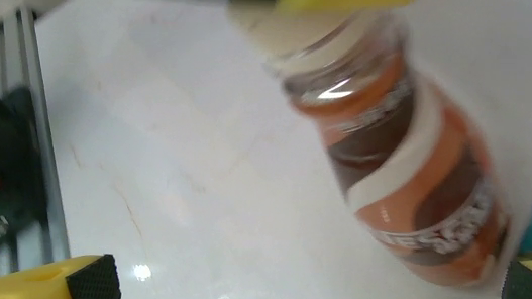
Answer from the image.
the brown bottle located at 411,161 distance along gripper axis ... 1.3in.
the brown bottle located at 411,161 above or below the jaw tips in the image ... Above.
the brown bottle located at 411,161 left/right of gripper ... Right.
